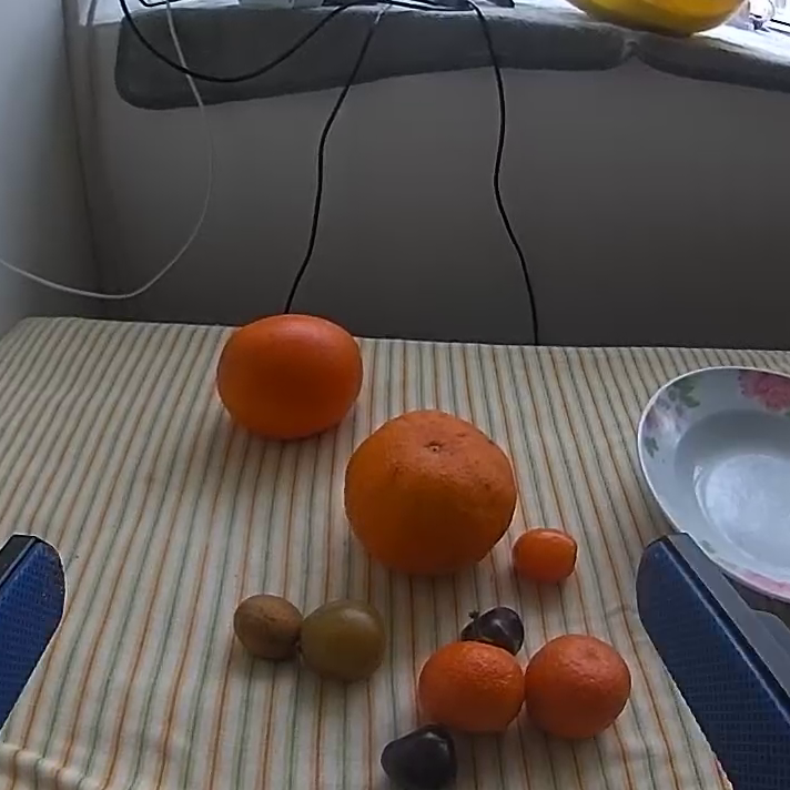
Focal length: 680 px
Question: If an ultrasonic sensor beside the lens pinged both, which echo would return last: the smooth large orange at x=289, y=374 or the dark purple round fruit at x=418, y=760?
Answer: the smooth large orange

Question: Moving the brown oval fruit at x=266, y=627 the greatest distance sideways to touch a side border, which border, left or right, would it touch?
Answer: right

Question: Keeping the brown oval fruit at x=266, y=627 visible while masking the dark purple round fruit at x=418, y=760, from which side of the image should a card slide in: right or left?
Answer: right

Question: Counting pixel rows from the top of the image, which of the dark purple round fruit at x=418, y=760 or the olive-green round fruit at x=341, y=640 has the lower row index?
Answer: the olive-green round fruit

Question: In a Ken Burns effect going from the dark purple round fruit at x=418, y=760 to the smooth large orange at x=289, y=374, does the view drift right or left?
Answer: left

